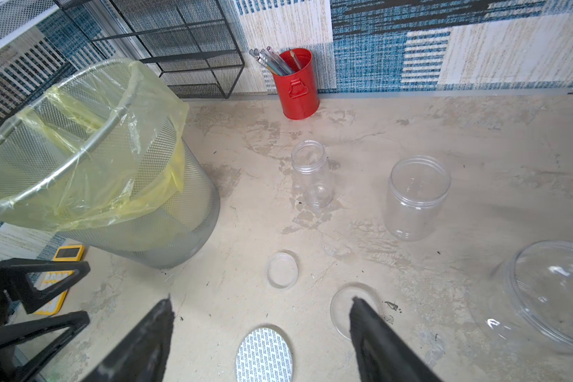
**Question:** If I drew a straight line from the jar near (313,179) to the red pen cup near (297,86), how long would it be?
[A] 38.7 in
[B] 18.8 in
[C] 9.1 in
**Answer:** [C] 9.1 in

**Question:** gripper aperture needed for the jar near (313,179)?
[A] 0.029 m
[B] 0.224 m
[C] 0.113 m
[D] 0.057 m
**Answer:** [D] 0.057 m

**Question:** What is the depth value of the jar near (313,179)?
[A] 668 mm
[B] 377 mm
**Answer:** [B] 377 mm

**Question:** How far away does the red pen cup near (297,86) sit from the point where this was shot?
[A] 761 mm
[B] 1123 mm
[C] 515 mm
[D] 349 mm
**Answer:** [C] 515 mm

